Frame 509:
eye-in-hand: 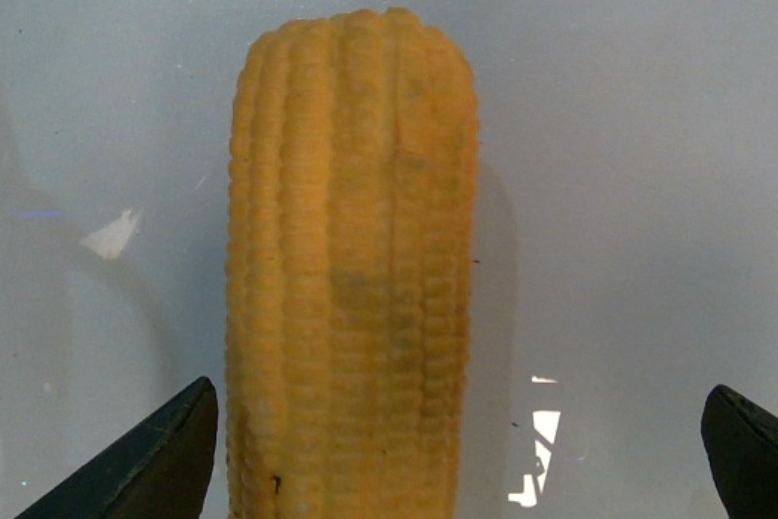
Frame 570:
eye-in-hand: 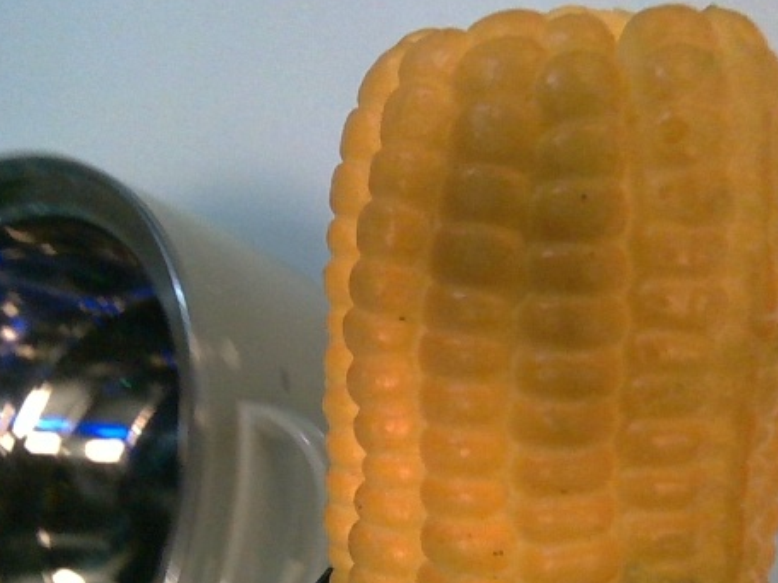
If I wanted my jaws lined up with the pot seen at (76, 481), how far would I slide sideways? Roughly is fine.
198 millimetres to the left
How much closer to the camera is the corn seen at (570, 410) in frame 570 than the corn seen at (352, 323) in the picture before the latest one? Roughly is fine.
41 millimetres
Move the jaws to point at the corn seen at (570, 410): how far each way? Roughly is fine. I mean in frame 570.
1 millimetre to the right, 37 millimetres up
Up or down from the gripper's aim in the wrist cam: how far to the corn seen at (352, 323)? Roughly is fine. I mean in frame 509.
11 millimetres up
